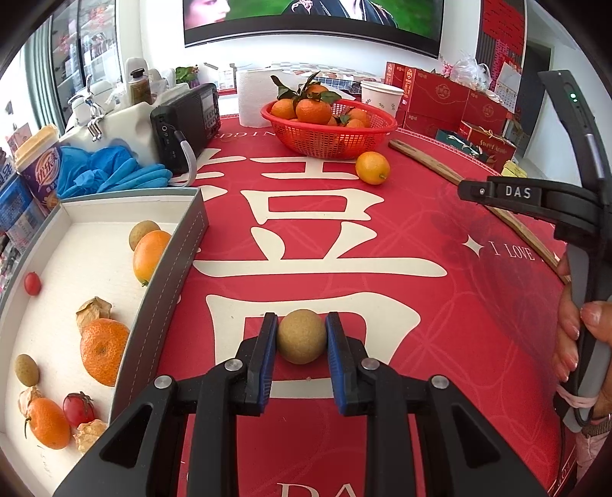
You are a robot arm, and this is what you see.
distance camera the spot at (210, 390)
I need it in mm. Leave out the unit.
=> 61
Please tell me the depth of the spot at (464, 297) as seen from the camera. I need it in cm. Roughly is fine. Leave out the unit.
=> 14
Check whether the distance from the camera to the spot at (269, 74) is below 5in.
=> nope
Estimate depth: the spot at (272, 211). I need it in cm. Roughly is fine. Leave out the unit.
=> 19
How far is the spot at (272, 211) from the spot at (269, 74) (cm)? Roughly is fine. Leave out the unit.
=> 25
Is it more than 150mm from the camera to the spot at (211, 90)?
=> yep
